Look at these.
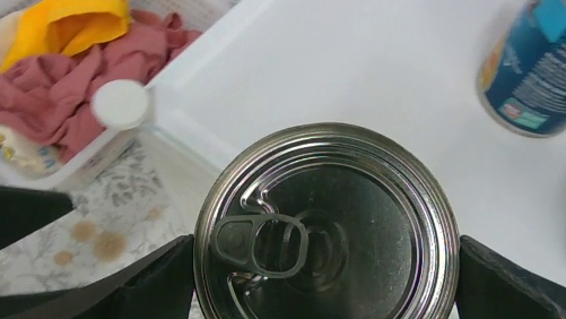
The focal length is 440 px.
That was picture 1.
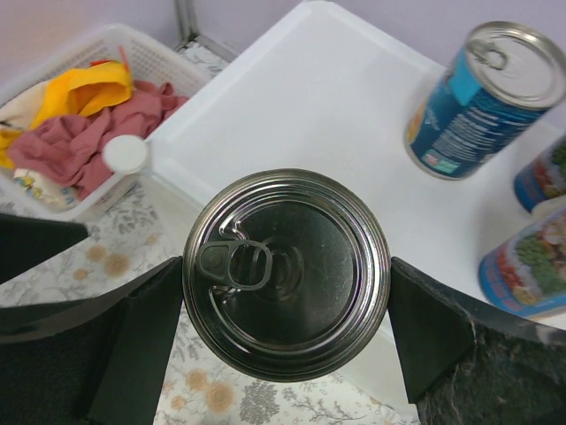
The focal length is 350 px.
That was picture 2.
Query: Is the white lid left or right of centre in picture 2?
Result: left
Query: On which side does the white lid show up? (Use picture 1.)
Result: left
